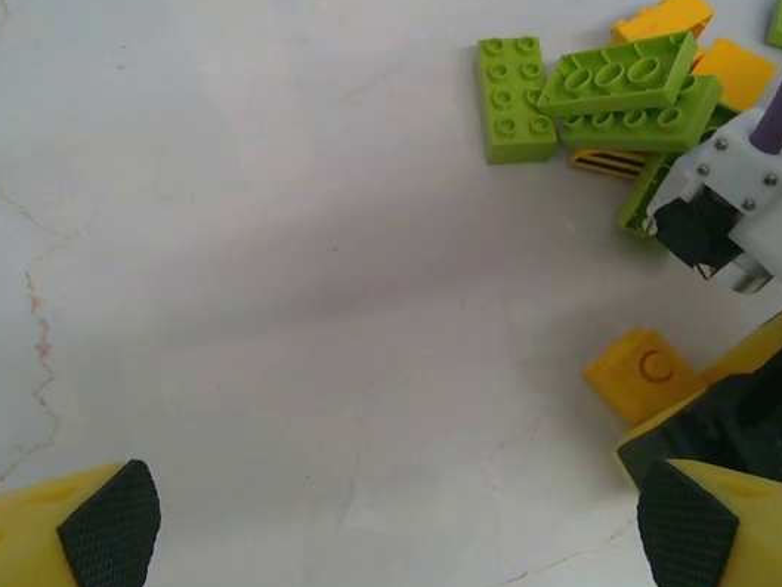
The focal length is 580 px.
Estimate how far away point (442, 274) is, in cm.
27.4
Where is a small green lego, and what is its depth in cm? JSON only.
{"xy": [630, 216], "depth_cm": 26.3}
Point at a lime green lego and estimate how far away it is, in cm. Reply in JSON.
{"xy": [519, 133], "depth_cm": 27.8}
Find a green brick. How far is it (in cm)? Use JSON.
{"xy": [640, 74], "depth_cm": 24.8}
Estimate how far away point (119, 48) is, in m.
0.327
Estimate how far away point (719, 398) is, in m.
0.164
